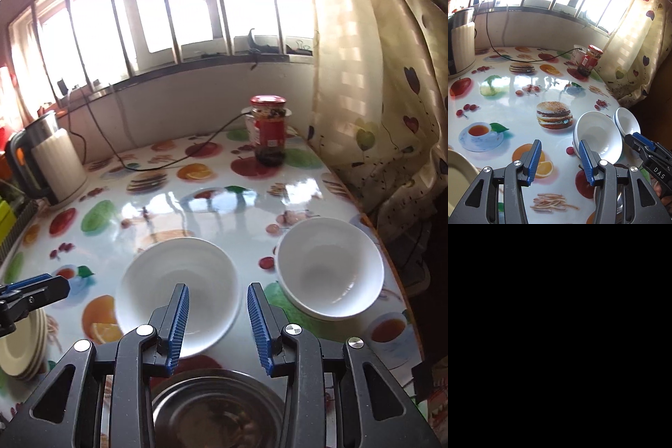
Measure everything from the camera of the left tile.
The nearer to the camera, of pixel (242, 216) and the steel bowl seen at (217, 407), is the steel bowl seen at (217, 407).
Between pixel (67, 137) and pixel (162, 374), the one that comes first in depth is pixel (162, 374).
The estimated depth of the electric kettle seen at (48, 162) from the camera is 35 cm.
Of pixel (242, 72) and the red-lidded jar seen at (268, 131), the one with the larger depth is pixel (242, 72).
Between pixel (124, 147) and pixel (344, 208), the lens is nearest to pixel (344, 208).
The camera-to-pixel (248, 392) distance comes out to 13 cm.
